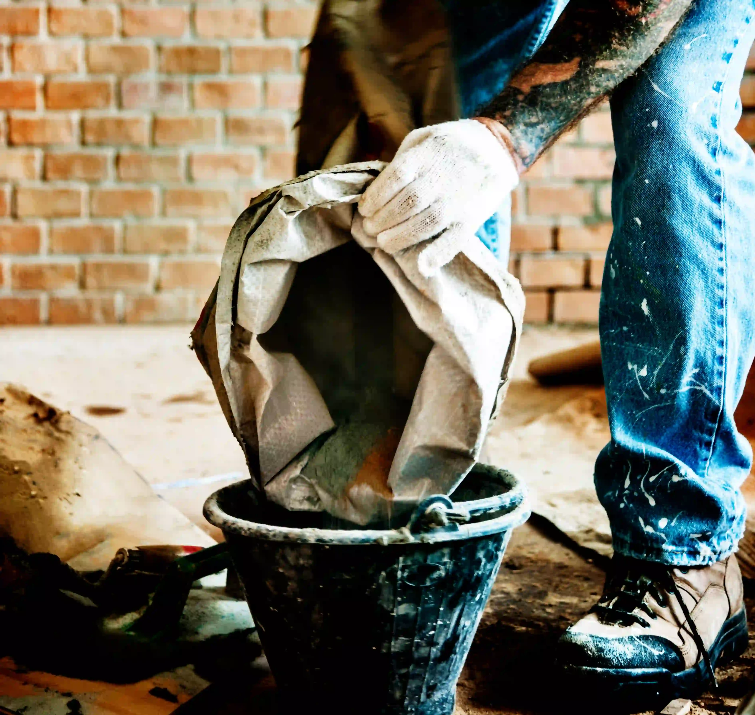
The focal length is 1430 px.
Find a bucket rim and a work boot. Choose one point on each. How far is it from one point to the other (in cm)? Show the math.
Bucket rim: pixel (375, 534), depth ≈ 140.6 cm
Work boot: pixel (658, 631), depth ≈ 158.3 cm
Offset in the image plane ≈ 33.8 cm
Depth offset = 158.3 - 140.6 = 17.7 cm
Distance = √(offset in the image plane² + depth offset²) = √(33.8² + 17.7²) = 38.2 cm
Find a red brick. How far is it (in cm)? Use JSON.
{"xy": [159, 308], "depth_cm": 405.7}
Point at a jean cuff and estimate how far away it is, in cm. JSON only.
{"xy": [684, 553], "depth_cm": 160.9}
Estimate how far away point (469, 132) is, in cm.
148.2
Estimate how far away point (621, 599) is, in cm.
161.6
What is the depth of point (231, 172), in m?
4.044
